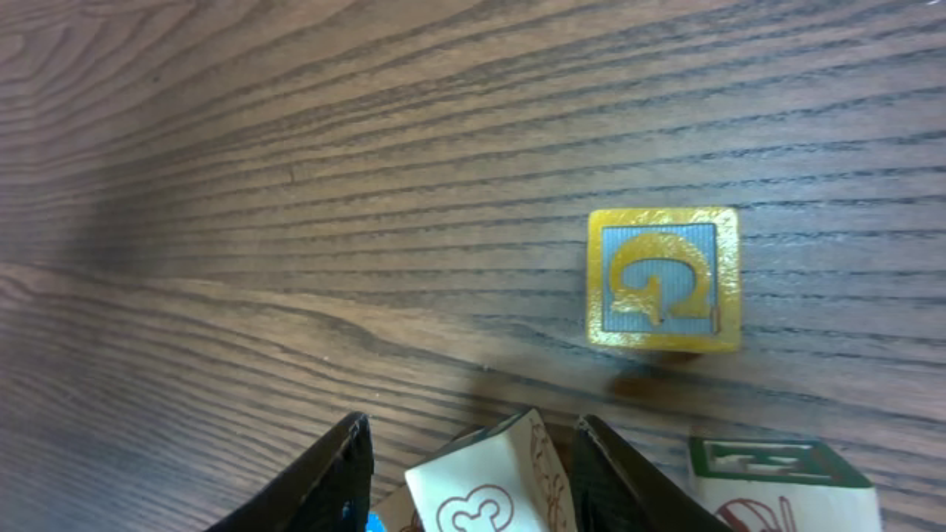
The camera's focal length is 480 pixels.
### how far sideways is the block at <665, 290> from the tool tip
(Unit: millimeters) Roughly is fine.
40 millimetres to the right, roughly.

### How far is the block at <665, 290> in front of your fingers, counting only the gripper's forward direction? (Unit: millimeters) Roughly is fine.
15 millimetres.

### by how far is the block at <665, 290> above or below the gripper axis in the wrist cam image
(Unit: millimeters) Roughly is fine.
The block at <665, 290> is 26 millimetres up.

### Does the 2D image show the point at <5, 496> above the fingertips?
No.

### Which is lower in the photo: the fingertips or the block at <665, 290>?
In the photo, the fingertips appear lower than the block at <665, 290>.

